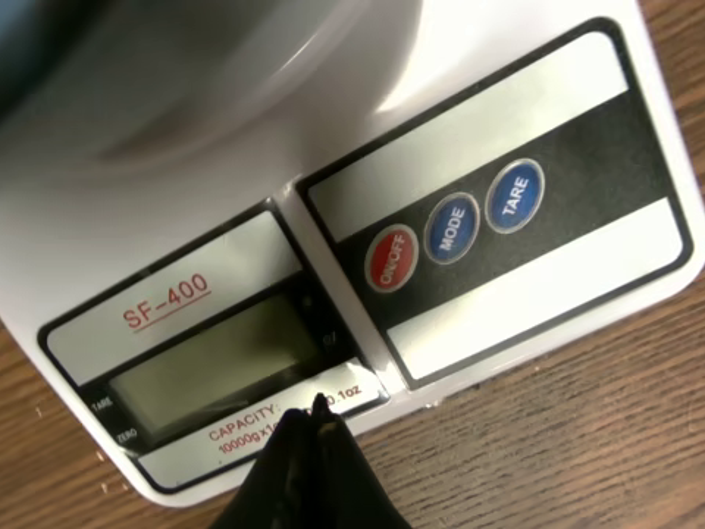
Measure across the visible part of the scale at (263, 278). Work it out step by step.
Actual size ≈ 15.0 cm
Edge pixels: (42, 371), (663, 87)
Size in pixels = √((663 − 42)² + (371 − 87)²) = 683 px
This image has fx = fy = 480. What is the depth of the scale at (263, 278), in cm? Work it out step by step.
Depth = focal length × actual size ÷ size in pixels = 480 × 15.0 ÷ 683 = 10.5 cm
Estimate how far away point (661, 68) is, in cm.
10.9
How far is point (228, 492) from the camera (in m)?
0.135
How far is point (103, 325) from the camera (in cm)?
11.3
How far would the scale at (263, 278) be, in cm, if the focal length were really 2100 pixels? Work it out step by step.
Depth = focal length × actual size ÷ size in pixels = 2100 × 15.0 ÷ 683 = 46.1 cm
